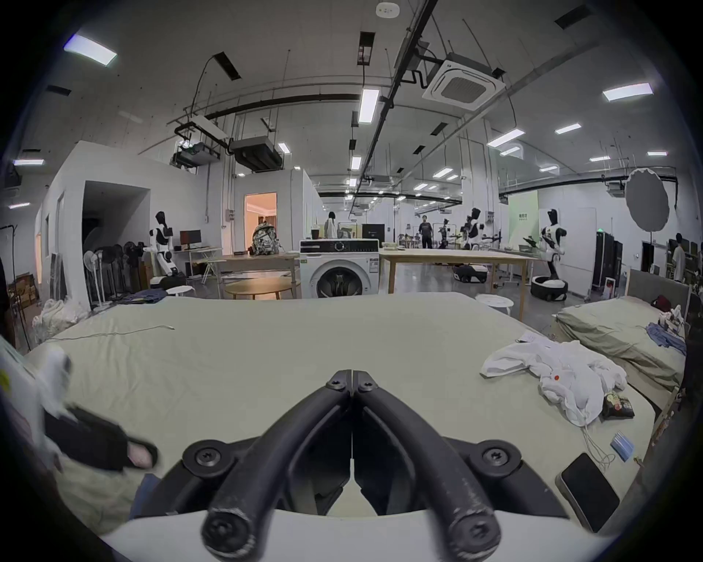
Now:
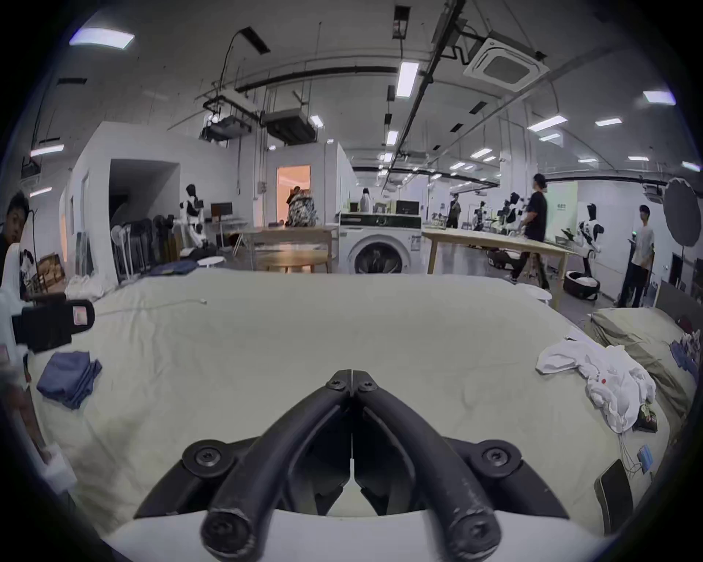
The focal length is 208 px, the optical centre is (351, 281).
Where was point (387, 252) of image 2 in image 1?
[349, 276]
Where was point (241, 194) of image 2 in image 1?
[209, 221]
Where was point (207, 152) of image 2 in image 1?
[177, 179]
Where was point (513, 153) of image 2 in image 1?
[473, 170]
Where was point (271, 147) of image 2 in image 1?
[239, 174]
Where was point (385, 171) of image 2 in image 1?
[351, 196]
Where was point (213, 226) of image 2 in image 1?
[182, 254]
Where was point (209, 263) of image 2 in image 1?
[178, 292]
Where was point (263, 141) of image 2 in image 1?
[231, 168]
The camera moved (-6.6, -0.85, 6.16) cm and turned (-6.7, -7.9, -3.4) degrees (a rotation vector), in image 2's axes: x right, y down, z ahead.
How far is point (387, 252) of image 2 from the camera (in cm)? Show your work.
Match in image 1: (349, 276)
Lens distortion: small
Corrected for the turn = (349, 276) rotated by (6.7, 7.9, 3.4) degrees = (379, 252)
Disparity in x = 379 - 387 = -8 px, too small to triangulate
Depth by eye ≈ 149.0 cm
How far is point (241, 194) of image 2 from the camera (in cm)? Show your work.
Match in image 1: (209, 221)
Lens distortion: too large to triangulate
Depth by eye ≈ 538.1 cm
